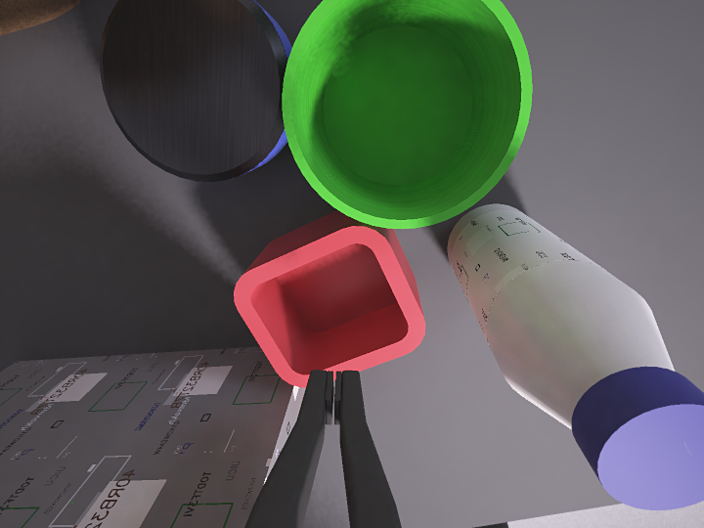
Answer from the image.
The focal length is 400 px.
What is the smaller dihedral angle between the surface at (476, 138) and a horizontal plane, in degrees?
86°

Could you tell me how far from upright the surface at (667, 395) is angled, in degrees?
0°

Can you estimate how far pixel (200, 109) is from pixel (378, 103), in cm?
8.3 centimetres

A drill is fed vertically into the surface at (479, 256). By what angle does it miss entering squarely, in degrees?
90°

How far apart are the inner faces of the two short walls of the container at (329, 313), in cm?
6.4 centimetres

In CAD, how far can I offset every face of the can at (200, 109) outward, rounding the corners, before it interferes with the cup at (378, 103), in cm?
0.5 centimetres

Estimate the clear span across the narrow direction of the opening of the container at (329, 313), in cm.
5.4 centimetres

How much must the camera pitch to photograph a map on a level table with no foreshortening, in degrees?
21°

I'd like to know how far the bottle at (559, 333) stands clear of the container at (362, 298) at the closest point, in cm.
2.1 centimetres

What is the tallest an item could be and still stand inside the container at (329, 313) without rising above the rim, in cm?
4.2 centimetres

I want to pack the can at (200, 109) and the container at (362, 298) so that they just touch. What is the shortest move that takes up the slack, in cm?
3.9 centimetres

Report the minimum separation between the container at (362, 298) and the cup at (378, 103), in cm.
0.7 centimetres

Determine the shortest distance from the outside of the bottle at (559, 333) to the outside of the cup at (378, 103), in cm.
2.3 centimetres

